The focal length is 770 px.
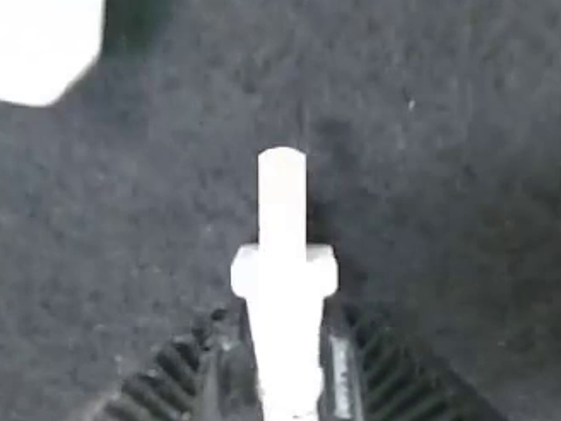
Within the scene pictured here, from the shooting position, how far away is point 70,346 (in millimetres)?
137

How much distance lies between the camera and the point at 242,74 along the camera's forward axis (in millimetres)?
110

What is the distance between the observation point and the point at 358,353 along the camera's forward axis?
0.12m

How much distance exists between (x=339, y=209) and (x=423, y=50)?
2.7 cm

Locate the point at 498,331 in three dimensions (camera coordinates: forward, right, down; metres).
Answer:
(0.125, 0.036, 0.020)

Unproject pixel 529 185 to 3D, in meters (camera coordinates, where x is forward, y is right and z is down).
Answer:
(0.113, 0.037, -0.004)

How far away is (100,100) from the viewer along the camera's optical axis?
0.11 metres

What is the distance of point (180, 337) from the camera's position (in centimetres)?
11.7

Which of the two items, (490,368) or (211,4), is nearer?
(211,4)

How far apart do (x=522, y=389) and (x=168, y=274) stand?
63mm

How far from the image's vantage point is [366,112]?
11.0 centimetres

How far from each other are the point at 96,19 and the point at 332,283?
0.167 feet

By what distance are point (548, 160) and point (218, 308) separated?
0.189 ft

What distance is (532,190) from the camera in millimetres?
113

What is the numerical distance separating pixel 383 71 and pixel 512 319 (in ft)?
0.15

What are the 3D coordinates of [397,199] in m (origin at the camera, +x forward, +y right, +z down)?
(0.116, 0.018, -0.002)

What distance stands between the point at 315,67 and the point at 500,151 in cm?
2.9

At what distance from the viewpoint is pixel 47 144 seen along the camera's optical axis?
4.66 inches

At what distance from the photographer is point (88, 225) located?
0.409ft

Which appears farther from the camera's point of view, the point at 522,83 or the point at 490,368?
the point at 490,368

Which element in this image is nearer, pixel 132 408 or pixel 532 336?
pixel 132 408
